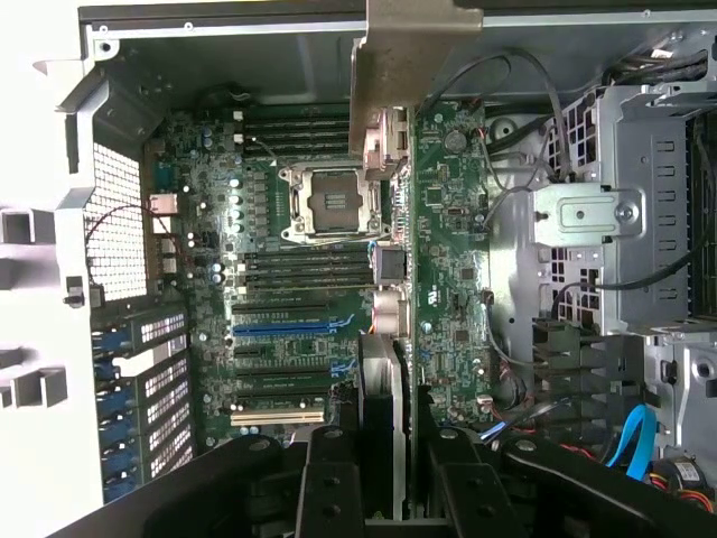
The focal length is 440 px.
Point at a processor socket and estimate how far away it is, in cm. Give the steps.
Position in the image: (334, 204)
Endpoints: (290, 204), (379, 199)
Span in pixels = √((379 - 290)² + (204 - 199)²) = 89 px
True span ≈ 8.3 cm
Depth = focal length · true span / span in pixels = 440 · 8.3 / 89 = 41.0 cm
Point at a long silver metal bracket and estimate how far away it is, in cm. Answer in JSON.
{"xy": [441, 25], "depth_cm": 9.4}
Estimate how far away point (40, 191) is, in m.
0.424
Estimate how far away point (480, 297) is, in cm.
41.8
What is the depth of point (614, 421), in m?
0.337
